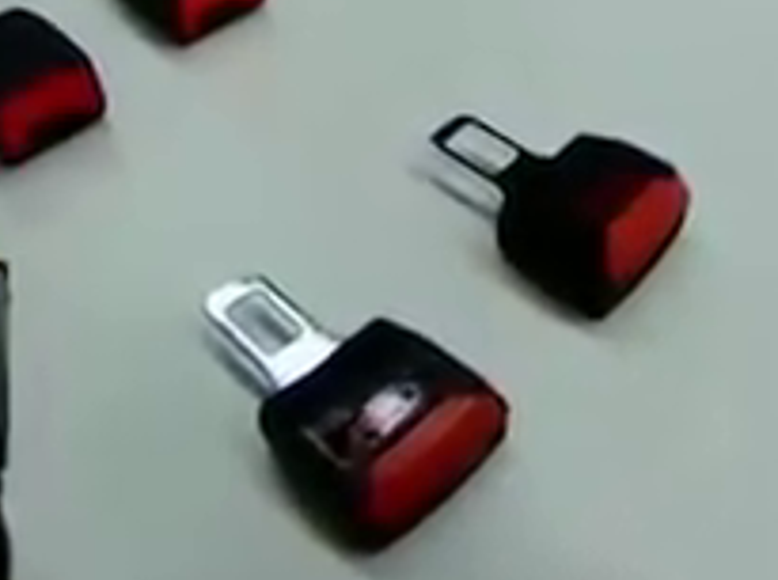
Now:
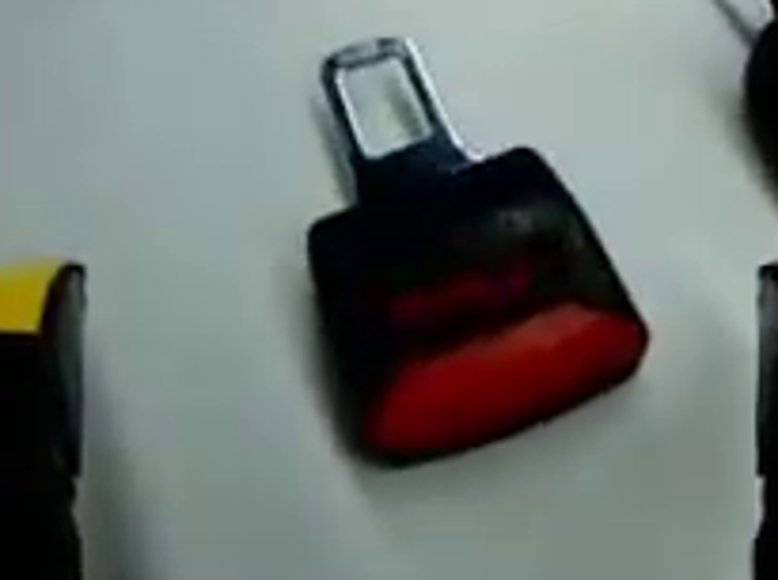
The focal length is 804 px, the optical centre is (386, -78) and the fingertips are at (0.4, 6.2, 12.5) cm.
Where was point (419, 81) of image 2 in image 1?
[277, 301]
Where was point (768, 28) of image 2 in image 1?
[502, 205]
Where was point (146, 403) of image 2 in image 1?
[178, 572]
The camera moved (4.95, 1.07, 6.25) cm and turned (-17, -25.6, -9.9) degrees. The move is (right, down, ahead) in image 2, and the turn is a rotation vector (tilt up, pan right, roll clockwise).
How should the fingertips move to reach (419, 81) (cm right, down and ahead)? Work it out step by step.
In image 1: (277, 301)
Lens distortion: too large to triangulate
Depth ≈ 17.2 cm
Right of the camera = (x - centre x) × depth / focal length = (419 - 386) × 17.2 / 804 = 0.7 cm
Down from the camera = (y - centre y) × depth / focal length = (81 - (-78)) × 17.2 / 804 = 3.4 cm
From the fingertips = (right, down, depth) - fingertips = (0.7, 3.4, 17.2) - (0.4, 6.2, 12.5) = (0.3, -2.8, 4.7) cm
Is that point where the fingertips would close? no
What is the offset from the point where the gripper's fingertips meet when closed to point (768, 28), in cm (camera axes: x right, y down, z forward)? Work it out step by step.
In image 1: (502, 205)
Lens distortion: too large to triangulate
Depth ≈ 15.1 cm
Right of the camera ≈ 7.8 cm
Down from the camera ≈ 2.2 cm
From the fingertips = (right, down, depth) - fingertips = (7.8, 2.2, 15.1) - (0.4, 6.2, 12.5) = (7.4, -4.0, 2.6) cm
Is that point where the fingertips would close? no
